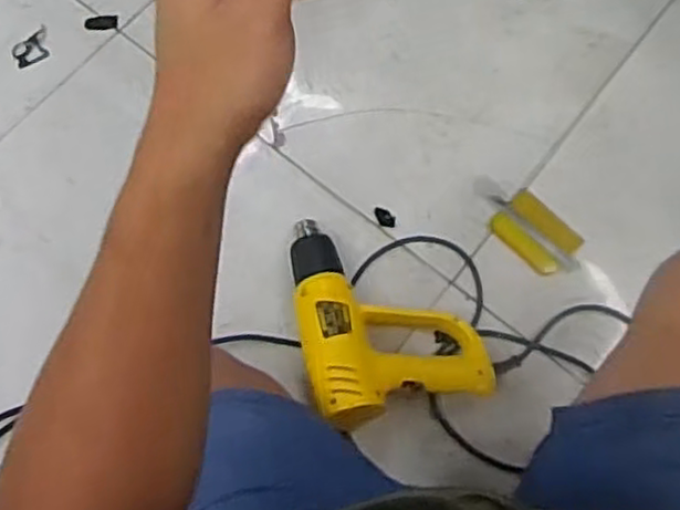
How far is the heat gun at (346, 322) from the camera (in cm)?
92.1
